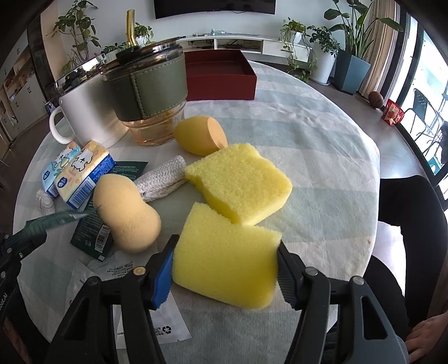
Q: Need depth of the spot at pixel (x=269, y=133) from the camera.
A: roughly 18.9cm
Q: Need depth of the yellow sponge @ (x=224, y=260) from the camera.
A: roughly 9.3cm
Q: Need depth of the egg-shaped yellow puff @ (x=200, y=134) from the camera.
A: roughly 14.2cm
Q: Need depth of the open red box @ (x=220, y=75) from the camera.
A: roughly 19.8cm
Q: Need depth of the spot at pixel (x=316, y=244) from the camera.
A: roughly 12.0cm
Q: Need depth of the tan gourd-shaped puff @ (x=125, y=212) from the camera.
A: roughly 9.3cm
